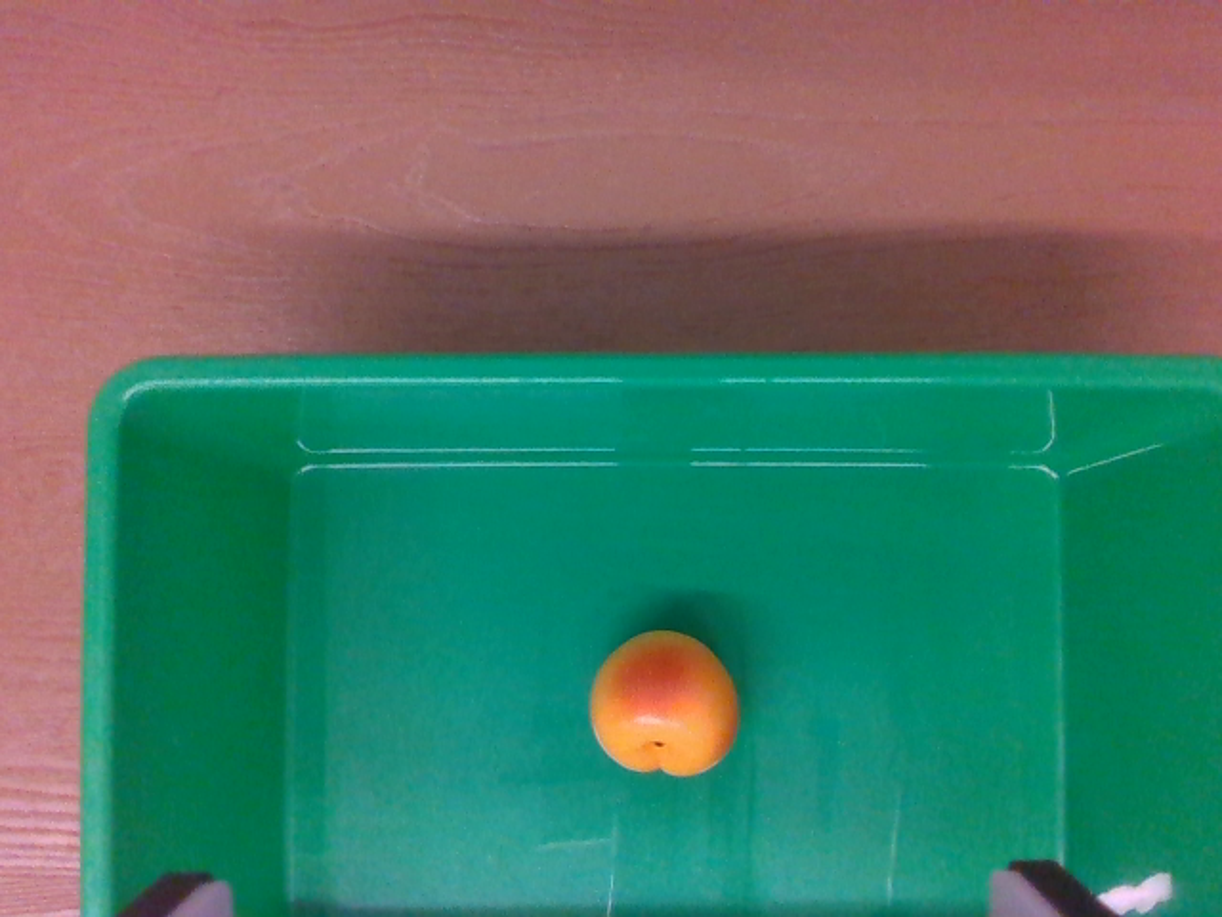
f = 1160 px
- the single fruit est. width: 6.0 cm
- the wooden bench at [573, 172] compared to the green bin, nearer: the green bin
